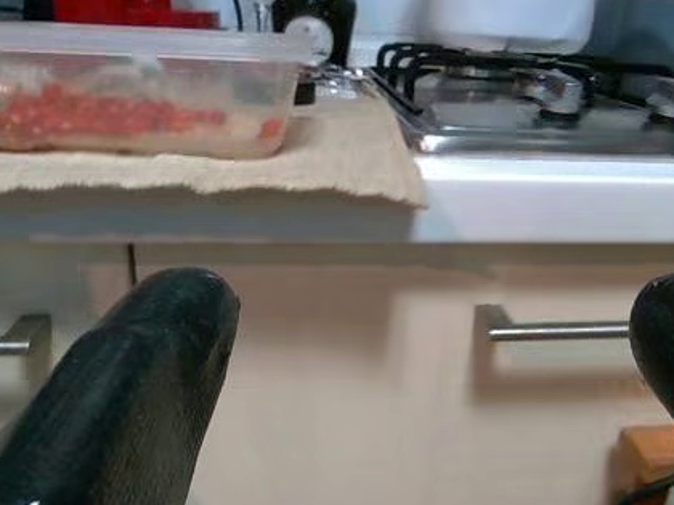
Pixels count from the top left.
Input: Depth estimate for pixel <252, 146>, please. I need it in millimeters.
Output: 334 millimeters
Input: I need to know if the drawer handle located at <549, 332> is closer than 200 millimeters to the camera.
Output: no
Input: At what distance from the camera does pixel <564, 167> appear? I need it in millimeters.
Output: 354 millimeters
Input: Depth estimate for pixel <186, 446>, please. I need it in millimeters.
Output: 85 millimeters
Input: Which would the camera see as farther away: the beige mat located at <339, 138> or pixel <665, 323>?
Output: the beige mat located at <339, 138>
